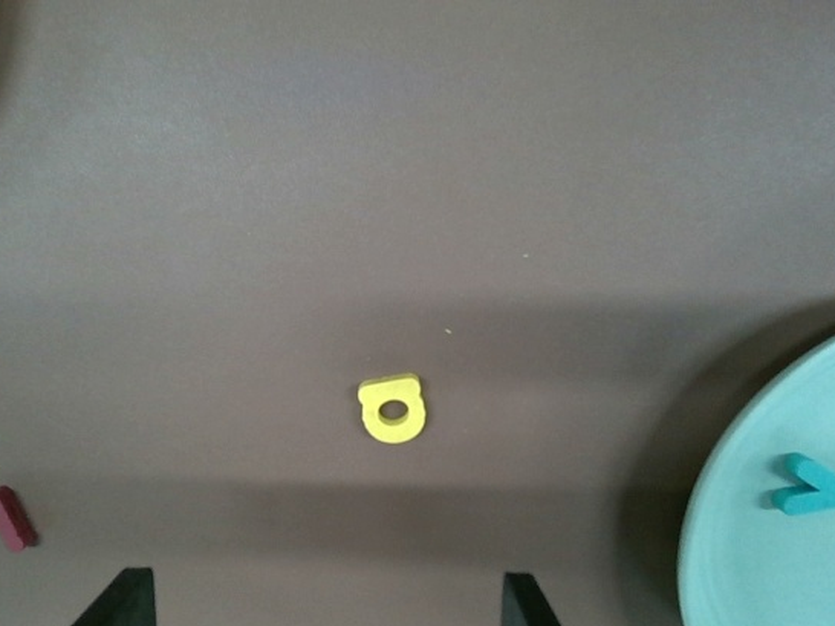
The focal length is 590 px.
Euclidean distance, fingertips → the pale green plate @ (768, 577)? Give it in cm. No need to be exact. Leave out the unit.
19
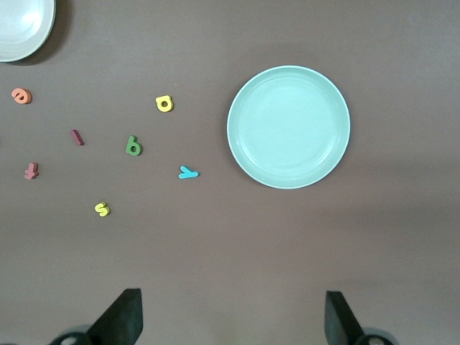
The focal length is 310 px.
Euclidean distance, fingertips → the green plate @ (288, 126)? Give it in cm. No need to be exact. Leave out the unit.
40
